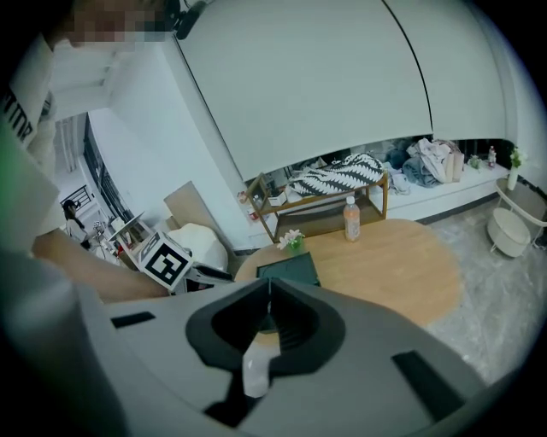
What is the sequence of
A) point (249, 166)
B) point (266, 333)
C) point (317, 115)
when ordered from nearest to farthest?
1. point (266, 333)
2. point (317, 115)
3. point (249, 166)

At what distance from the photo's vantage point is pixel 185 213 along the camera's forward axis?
130.9 centimetres

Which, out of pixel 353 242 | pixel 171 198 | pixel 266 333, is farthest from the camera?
pixel 171 198

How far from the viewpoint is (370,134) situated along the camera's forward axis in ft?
2.33

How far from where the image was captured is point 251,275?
2.070ft

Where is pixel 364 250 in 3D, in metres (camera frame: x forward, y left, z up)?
(0.483, -0.402, -0.151)

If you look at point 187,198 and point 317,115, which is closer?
point 317,115

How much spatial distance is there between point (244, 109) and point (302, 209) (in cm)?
90.3

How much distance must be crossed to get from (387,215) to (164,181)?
83.62 inches

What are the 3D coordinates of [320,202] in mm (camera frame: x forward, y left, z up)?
(978, -377, 106)

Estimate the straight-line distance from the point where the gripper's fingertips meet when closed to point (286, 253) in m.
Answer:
0.59

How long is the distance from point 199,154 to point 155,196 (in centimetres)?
104.8

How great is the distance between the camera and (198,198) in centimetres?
114.0

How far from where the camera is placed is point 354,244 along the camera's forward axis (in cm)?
53.3

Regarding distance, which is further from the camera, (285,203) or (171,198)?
(171,198)

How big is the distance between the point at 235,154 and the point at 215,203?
48.1 centimetres

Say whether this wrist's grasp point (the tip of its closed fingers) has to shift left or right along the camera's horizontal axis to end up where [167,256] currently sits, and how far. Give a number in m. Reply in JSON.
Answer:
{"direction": "left", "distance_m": 0.156}

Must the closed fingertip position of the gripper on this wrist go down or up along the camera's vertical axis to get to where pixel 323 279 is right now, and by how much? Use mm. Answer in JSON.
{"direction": "down", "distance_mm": 201}

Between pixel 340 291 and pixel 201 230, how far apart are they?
129.4 centimetres

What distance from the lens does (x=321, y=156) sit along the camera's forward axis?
1.05 metres

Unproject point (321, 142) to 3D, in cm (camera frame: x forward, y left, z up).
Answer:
(84.5, -36.7, 54.8)

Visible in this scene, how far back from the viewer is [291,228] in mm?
857

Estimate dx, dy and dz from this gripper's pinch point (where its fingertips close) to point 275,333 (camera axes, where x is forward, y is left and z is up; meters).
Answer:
(0.249, -0.019, -0.354)

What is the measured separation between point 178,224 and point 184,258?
1.67m

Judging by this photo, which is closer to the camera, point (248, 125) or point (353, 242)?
point (353, 242)

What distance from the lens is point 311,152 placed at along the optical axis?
90.7cm

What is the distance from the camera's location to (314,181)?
555mm
